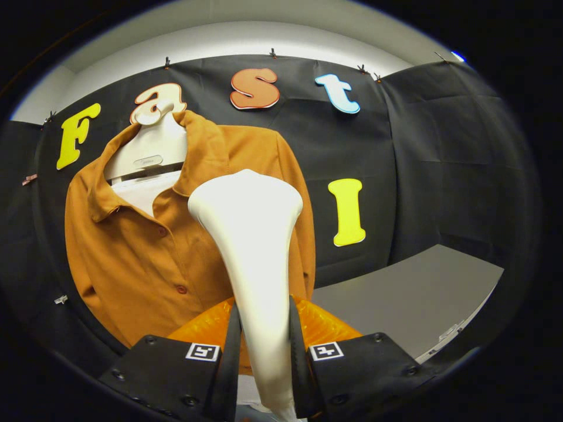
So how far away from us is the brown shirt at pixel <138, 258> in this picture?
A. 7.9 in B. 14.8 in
A.

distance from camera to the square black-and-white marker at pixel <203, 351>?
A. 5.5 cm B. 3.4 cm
A.

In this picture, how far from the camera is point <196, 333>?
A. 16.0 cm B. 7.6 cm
B.

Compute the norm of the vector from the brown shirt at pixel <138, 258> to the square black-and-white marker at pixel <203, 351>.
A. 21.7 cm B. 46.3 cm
A.

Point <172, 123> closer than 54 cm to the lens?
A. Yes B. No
A.

